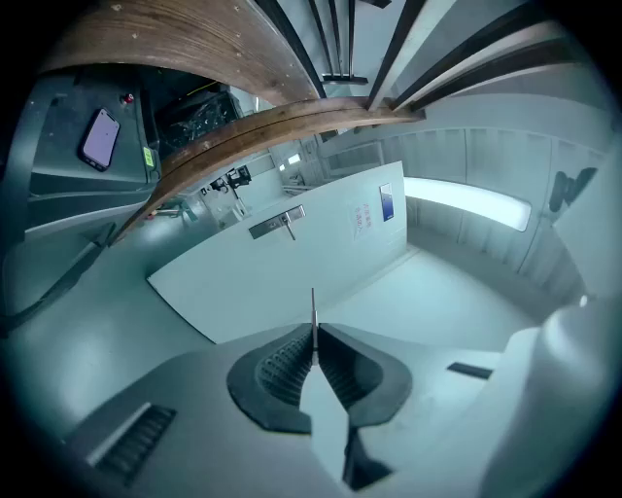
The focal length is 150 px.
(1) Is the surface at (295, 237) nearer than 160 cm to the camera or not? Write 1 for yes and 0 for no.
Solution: 1
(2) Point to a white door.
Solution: (291, 278)
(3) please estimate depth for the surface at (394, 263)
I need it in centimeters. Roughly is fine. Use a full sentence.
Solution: The surface at (394, 263) sits 132 cm from the camera.
